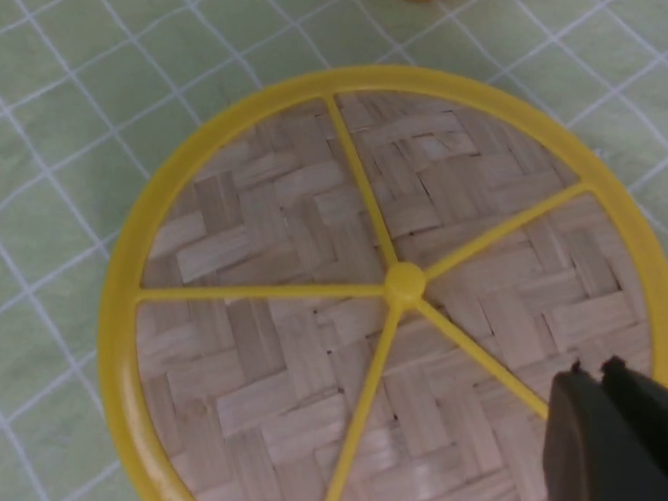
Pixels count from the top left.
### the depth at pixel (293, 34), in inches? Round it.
15 in

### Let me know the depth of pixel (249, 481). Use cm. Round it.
22 cm

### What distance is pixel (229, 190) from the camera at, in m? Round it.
0.27 m

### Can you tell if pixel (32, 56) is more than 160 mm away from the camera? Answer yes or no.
Yes

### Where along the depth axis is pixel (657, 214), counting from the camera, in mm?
352 mm

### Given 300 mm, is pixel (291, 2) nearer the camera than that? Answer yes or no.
No

